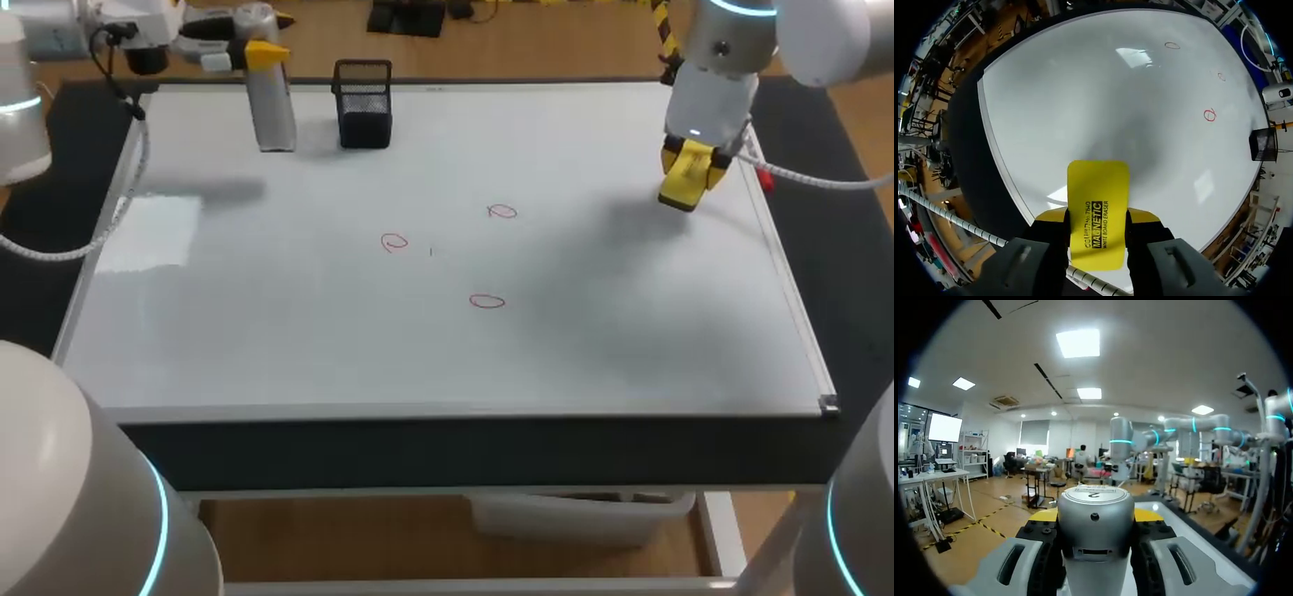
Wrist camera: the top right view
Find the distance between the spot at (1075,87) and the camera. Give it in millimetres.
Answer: around 170 mm
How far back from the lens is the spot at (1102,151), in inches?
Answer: around 6.5 in
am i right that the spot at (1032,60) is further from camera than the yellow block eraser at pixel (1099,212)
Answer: yes
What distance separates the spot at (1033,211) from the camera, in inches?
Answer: around 6.3 in
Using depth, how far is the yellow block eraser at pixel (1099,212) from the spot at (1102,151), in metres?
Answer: around 0.088 m
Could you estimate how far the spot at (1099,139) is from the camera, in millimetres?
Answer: around 166 mm
